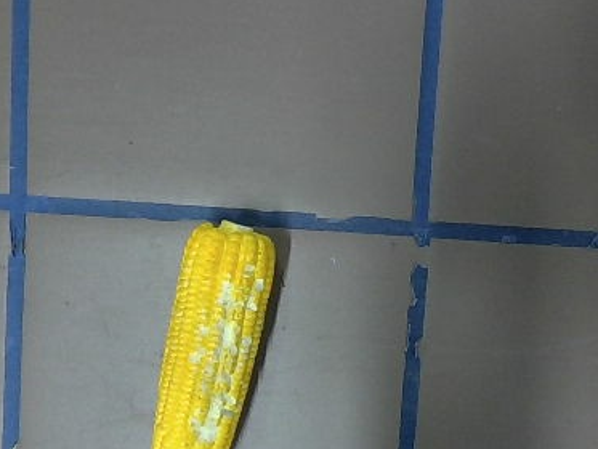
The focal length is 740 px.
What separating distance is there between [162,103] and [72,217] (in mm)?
86

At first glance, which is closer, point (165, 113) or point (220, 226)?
point (220, 226)

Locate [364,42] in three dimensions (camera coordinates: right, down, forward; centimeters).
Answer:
(3.8, -10.6, 43.3)

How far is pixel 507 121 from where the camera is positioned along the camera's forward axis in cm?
42.8

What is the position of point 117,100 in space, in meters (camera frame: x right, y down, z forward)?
(-0.105, -0.073, 0.448)

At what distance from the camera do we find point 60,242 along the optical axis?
45.5 centimetres

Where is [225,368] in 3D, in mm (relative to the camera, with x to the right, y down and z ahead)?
(-40, 78, 405)

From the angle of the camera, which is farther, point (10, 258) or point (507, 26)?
point (10, 258)

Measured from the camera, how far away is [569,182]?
42.6 cm

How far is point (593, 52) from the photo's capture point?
0.42m

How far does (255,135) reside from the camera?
442mm

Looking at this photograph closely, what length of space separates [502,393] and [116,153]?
27.1 cm

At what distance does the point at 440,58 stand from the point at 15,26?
0.25 m

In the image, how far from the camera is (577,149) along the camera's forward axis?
0.42 metres

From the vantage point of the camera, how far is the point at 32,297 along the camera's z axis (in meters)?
0.46

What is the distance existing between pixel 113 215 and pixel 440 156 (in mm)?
197

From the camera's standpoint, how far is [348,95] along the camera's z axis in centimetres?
43.5

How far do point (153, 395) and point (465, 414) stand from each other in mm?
190

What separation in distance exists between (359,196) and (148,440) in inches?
7.73

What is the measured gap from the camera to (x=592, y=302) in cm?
42.9
